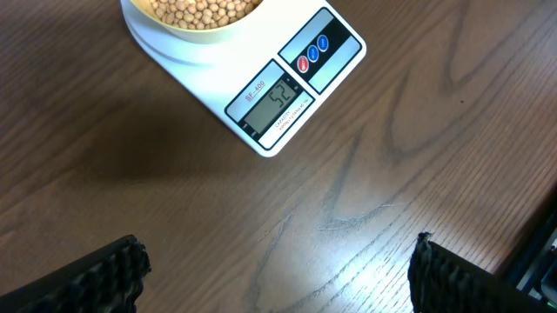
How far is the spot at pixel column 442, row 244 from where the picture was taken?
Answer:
282 mm
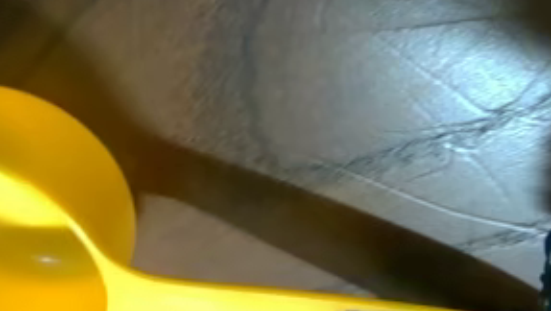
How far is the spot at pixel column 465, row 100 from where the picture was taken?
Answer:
105 mm
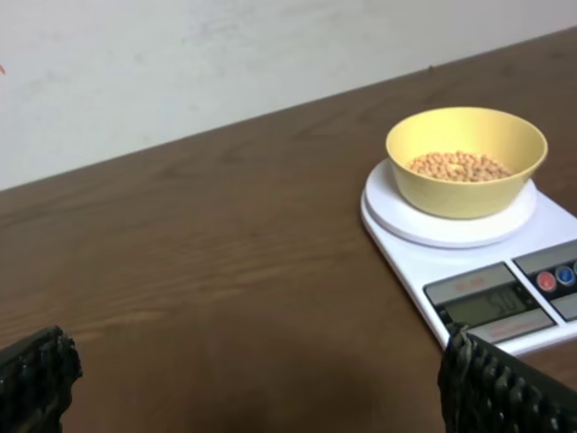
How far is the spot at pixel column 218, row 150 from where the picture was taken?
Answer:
567 mm
